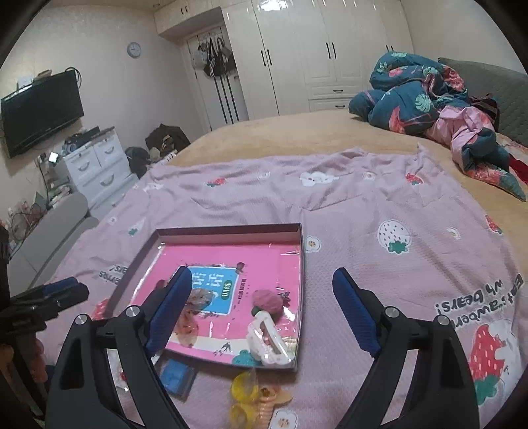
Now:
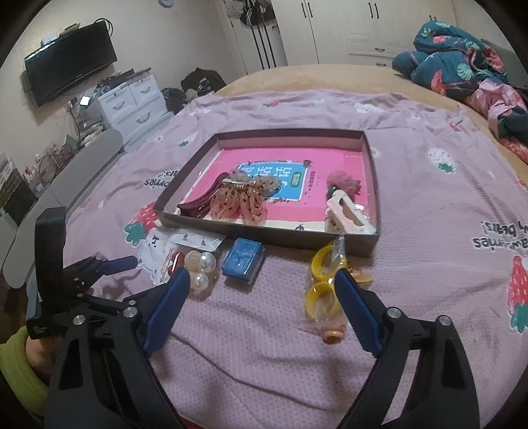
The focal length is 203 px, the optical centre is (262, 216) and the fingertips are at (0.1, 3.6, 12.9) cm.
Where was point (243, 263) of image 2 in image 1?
[173, 382]
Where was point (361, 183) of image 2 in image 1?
[291, 294]
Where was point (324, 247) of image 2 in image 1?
[243, 373]
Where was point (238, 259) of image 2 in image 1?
[169, 379]
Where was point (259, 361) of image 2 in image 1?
out of view
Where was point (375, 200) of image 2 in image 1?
[302, 315]
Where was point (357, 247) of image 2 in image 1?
[276, 371]
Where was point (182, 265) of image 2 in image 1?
[125, 380]
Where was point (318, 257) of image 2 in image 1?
[237, 382]
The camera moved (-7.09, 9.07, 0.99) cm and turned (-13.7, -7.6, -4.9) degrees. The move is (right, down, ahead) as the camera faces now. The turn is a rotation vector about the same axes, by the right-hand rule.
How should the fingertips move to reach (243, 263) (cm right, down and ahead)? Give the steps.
In image 1: (173, 382)
Lens distortion: too large to triangulate
Depth ~ 19.7 cm
Right of the camera = (x - centre x) * depth / focal length = (243 - 262) * 19.7 / 203 = -1.8 cm
Down from the camera = (y - centre y) * depth / focal length = (263 - 216) * 19.7 / 203 = 4.6 cm
From the fingertips = (right, down, depth) - fingertips = (-1.8, 4.6, 19.7) - (0.1, 3.6, 12.9) = (-1.9, 1.0, 6.8) cm
Between the fingers? no
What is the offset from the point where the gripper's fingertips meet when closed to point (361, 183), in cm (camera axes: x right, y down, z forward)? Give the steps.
In image 1: (291, 294)
Lens distortion: too large to triangulate
Depth ~ 26.8 cm
Right of the camera ~ 14.5 cm
Down from the camera ~ -4.8 cm
From the fingertips = (right, down, depth) - fingertips = (14.5, -4.8, 26.8) - (0.1, 3.6, 12.9) = (14.4, -8.4, 13.9) cm
Between the fingers? no
